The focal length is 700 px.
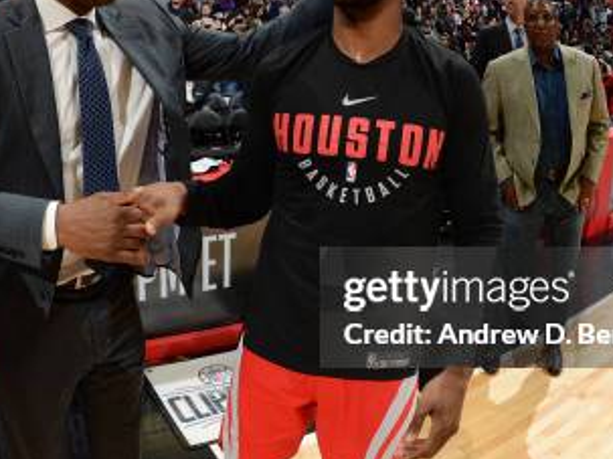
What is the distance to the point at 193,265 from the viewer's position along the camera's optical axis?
6.28 ft

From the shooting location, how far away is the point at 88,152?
1.56m

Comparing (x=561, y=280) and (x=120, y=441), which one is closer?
(x=120, y=441)

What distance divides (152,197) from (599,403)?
8.92ft

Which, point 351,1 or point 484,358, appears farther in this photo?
point 484,358

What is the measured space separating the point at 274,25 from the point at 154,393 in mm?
2035

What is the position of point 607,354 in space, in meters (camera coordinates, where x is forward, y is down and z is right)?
(3.87, 0.62, 1.50)

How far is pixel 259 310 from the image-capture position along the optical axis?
1.76 m

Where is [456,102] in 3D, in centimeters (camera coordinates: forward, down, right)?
(154, -27, 31)

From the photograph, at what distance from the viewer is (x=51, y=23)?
59.8 inches

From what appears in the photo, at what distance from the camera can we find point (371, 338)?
5.58 feet

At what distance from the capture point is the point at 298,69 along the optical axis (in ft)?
5.15

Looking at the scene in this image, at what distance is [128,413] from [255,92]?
998 millimetres

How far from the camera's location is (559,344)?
3717mm

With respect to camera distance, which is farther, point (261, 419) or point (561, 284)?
point (561, 284)

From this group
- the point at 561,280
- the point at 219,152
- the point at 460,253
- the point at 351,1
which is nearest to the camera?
the point at 351,1

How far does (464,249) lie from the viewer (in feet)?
5.54

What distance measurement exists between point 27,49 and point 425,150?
0.90 metres

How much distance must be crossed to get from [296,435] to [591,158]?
7.06ft

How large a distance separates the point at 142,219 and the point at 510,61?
2.42 meters

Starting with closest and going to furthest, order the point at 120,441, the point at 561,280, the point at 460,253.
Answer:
the point at 460,253
the point at 120,441
the point at 561,280

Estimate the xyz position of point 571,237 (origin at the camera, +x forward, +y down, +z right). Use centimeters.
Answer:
(352, 3, 122)

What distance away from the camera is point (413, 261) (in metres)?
1.67
